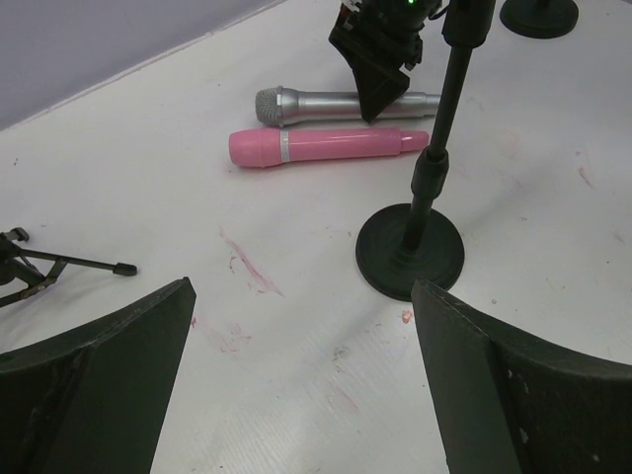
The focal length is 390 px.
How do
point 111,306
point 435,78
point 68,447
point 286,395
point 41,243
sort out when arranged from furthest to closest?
point 435,78 → point 41,243 → point 111,306 → point 286,395 → point 68,447

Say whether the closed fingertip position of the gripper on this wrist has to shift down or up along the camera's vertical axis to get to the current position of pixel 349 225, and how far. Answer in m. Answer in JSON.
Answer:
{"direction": "up", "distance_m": 0.036}

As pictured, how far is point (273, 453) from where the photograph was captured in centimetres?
31.9

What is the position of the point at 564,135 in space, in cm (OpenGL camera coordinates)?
(30.2, 13.0, -47.0)

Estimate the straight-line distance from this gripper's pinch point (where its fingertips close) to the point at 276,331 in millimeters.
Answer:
236

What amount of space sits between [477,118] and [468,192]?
122 millimetres

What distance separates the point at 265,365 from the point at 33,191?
0.38 m

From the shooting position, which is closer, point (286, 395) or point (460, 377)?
point (460, 377)

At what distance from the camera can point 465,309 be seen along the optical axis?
110 millimetres

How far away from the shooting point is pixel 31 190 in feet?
1.59

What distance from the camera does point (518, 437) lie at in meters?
0.07

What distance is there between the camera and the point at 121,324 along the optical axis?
99 mm

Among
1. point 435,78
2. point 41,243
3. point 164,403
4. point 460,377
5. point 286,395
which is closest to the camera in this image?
point 460,377

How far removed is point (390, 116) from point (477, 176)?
5.05 inches

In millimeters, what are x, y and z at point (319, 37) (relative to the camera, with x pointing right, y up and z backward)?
(1, 323, -606)

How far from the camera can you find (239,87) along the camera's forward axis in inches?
21.92

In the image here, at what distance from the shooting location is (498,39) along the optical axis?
1.876ft

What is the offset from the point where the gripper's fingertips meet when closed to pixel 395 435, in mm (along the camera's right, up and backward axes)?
(70, -143, -170)

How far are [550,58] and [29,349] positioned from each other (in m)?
0.67

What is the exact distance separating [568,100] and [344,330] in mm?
425

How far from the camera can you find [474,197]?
0.43 metres

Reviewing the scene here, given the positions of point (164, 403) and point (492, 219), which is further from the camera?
point (492, 219)

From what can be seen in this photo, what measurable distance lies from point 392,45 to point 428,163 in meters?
0.20

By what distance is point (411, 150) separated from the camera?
47.0cm

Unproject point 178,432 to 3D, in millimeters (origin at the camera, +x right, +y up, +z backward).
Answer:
(-122, -165, -332)

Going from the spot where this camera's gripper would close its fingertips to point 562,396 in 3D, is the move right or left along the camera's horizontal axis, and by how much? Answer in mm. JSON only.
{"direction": "right", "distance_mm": 44}

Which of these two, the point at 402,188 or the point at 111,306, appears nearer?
the point at 111,306
